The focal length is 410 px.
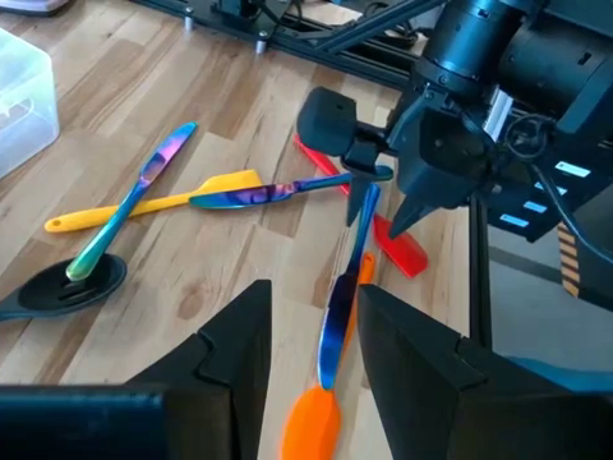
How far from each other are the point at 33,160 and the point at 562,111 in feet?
1.440

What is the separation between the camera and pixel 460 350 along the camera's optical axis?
0.070 metres

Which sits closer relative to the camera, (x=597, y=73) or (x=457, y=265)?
(x=597, y=73)

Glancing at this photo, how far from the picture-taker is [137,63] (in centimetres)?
50.3

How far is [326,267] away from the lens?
40.0 centimetres

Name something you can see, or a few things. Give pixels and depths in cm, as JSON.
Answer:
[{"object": "orange spatula", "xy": [310, 419], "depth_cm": 31.1}]

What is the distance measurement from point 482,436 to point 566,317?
1.757 metres

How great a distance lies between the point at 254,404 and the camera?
0.080 metres

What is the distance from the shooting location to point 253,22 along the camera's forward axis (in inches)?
22.64

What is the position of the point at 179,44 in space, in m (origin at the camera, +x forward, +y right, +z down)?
(0.546, -0.172, -0.251)

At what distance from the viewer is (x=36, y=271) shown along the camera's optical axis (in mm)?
326

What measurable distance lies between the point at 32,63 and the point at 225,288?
288mm

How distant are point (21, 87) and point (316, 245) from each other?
0.299 meters

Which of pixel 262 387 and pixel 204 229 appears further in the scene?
pixel 204 229

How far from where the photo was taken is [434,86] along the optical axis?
0.982ft

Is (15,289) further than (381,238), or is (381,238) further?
(381,238)

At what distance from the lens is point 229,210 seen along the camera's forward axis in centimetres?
41.1

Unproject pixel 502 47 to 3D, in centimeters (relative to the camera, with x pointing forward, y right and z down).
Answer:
(27.7, 12.6, -11.8)
